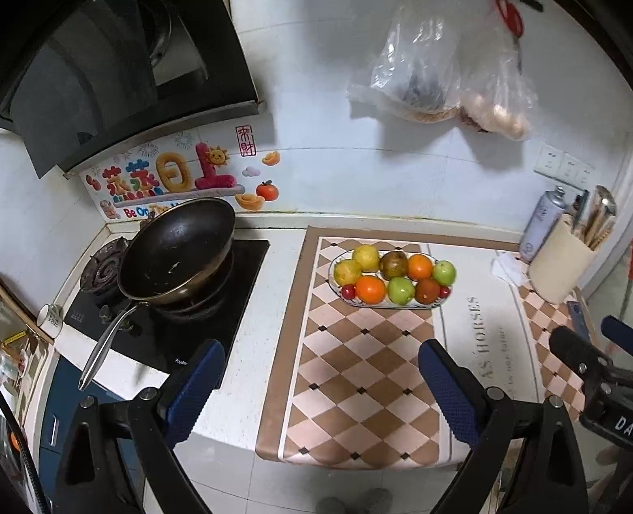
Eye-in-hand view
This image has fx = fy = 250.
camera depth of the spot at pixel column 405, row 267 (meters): 0.506
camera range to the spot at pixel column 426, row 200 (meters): 0.593
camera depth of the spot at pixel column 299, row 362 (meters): 0.433
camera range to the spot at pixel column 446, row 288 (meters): 0.470
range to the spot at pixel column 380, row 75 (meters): 0.291
